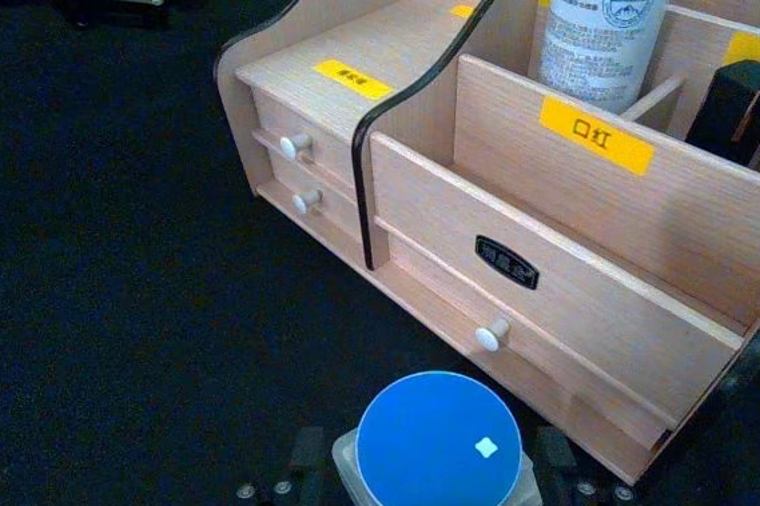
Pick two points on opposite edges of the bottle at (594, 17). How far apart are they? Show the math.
Physical size ≈ 4.2 cm
Edges: (551, 4), (655, 37)
Size in the image = √((655 - 551)² + (37 - 4)²) = 109 px
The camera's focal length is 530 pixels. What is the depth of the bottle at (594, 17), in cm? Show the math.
Depth = focal length · physical size / size in the image = 530 · 4.2 / 109 = 20.4 cm
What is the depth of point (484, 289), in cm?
22.6
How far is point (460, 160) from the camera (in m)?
0.279
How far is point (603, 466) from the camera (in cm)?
22.1
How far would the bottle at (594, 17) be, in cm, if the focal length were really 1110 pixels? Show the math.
Depth = focal length · physical size / size in the image = 1110 · 4.2 / 109 = 42.8 cm
